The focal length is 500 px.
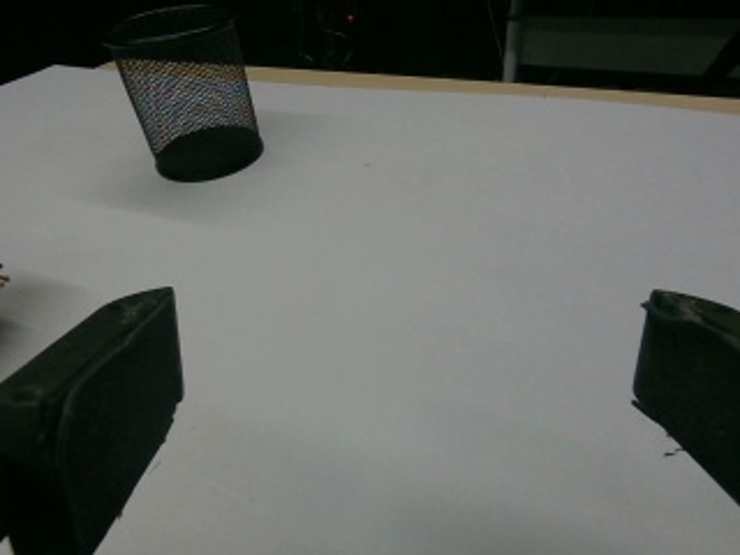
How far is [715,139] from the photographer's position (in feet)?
1.126

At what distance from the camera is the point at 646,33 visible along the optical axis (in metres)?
1.356

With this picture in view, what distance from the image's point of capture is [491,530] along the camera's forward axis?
163 millimetres

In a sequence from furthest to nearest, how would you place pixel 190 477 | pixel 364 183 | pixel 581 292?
1. pixel 364 183
2. pixel 581 292
3. pixel 190 477

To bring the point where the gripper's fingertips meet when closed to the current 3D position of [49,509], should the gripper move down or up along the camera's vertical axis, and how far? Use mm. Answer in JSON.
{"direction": "down", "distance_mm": 21}

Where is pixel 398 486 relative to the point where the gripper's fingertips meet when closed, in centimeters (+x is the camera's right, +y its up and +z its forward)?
(0.3, -6.7, 6.4)

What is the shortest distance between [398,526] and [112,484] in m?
0.122

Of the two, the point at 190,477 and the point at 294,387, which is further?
the point at 294,387

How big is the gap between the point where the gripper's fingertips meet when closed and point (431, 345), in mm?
116

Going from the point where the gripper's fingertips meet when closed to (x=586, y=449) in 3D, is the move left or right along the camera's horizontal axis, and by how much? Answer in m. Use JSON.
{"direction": "right", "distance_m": 0.071}

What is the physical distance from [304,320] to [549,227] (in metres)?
0.146

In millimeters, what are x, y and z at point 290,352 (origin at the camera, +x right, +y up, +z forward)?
(-36, -34, 228)

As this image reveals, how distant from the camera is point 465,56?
1.704 metres

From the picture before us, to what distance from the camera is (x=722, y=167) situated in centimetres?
31.6

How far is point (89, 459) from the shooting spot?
2.41 inches

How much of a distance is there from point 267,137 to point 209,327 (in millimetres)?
214

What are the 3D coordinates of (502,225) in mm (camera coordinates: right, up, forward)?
(76, 30, 289)

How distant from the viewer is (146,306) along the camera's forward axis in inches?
3.03

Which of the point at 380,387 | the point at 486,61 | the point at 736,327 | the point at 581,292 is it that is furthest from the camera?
the point at 486,61

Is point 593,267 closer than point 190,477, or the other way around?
point 190,477

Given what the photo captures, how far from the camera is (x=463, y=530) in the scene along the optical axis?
0.163 meters

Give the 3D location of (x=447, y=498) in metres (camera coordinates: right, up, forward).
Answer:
(0.026, -0.076, 0.172)

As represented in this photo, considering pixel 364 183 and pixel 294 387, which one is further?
pixel 364 183

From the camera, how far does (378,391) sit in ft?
0.683

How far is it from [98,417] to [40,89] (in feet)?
2.105

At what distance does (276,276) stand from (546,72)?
5.027 feet
